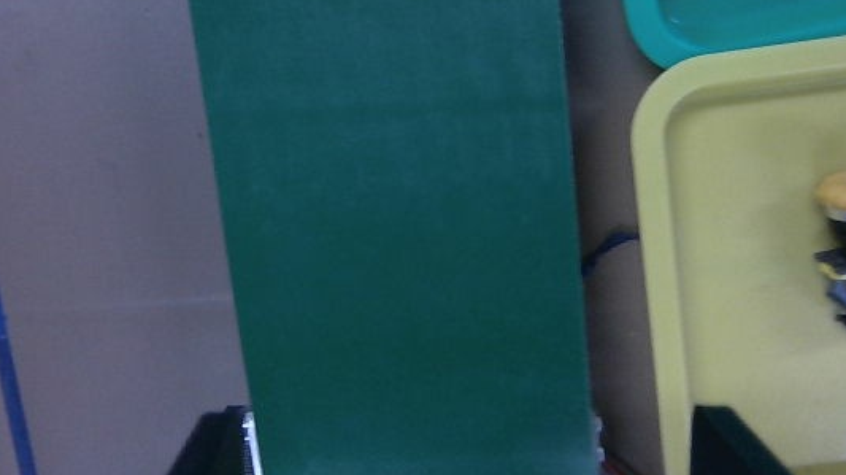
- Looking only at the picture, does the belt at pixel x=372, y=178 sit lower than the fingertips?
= no
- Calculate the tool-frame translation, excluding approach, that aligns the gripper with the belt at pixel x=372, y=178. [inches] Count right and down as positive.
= [-1.1, -1.5]
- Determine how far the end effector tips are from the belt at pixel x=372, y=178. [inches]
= 6.2
